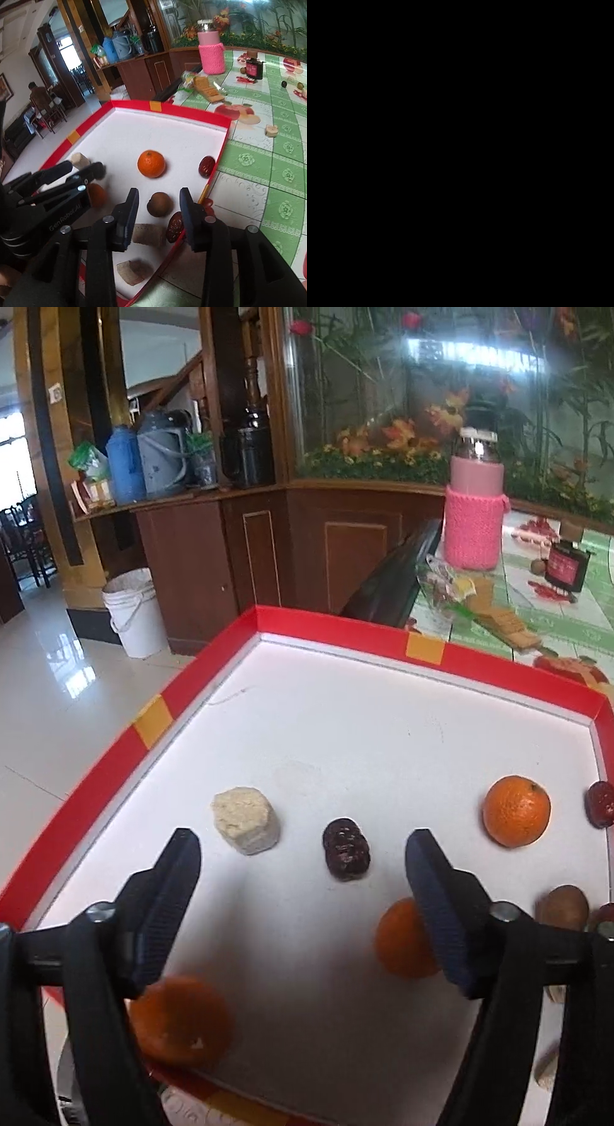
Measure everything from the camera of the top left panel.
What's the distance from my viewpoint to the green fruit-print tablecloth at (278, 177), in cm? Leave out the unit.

12.8

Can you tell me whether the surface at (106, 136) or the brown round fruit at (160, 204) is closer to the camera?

brown round fruit at (160, 204)

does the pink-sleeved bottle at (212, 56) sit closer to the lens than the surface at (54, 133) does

yes

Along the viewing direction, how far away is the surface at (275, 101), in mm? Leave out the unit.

221

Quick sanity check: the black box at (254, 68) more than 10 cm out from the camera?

yes

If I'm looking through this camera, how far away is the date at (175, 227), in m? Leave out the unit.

0.119

